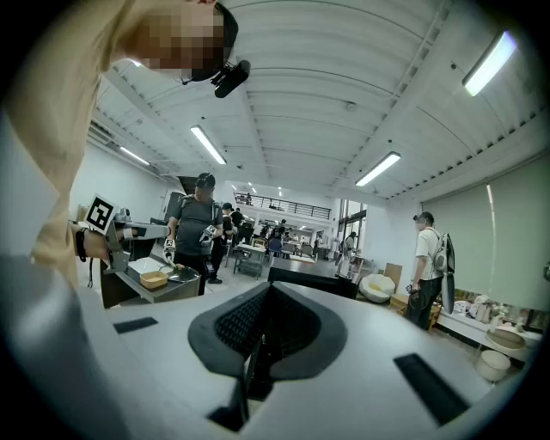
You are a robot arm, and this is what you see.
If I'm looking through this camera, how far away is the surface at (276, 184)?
~403.6 centimetres

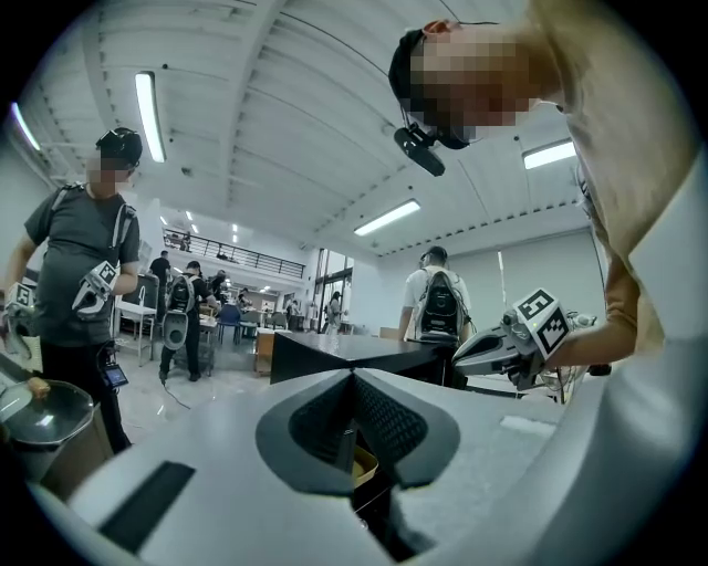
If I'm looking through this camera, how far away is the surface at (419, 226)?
~302.8 centimetres

